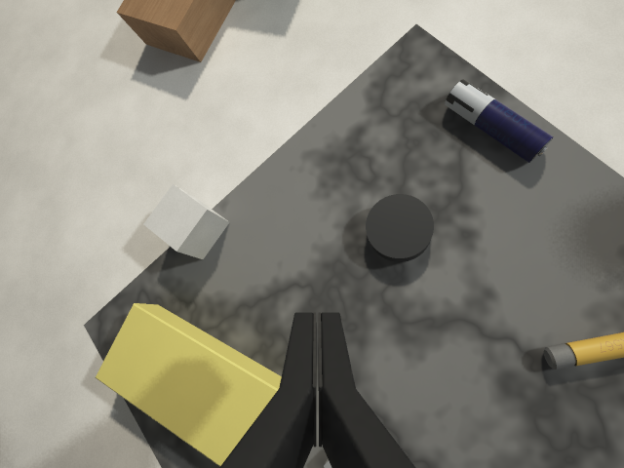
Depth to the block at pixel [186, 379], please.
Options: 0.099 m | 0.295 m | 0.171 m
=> 0.171 m
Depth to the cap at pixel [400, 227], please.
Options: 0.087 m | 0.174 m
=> 0.174 m
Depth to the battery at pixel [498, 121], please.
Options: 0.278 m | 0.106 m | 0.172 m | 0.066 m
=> 0.172 m
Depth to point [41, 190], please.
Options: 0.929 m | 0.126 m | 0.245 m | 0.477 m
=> 0.245 m
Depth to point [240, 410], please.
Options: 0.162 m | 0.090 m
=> 0.162 m
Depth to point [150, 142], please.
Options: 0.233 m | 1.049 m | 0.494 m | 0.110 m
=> 0.233 m
